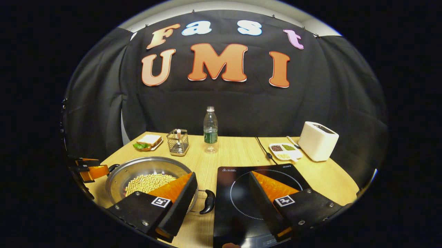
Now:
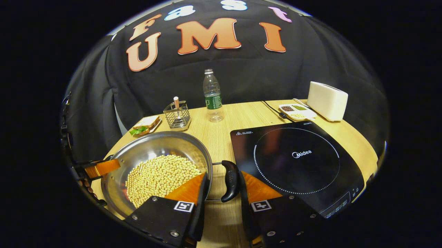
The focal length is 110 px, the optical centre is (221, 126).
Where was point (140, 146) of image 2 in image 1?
[143, 163]
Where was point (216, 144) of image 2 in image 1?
[206, 173]
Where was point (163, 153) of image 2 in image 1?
[162, 173]
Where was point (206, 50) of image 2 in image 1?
[213, 79]
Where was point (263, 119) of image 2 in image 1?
[251, 157]
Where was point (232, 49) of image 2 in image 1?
[237, 82]
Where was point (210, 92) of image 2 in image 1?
[209, 128]
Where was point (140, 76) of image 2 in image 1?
[149, 92]
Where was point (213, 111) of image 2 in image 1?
[209, 144]
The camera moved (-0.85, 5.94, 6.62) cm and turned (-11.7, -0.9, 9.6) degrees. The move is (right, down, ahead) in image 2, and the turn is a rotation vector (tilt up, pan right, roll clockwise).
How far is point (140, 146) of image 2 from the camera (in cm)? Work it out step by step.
Same point in image 1: (143, 163)
Lens distortion: too large to triangulate
Depth by eye ≈ 23.2 cm
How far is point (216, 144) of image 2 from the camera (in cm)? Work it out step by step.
Same point in image 1: (206, 173)
Lens distortion: too large to triangulate
Depth by eye ≈ 30.0 cm
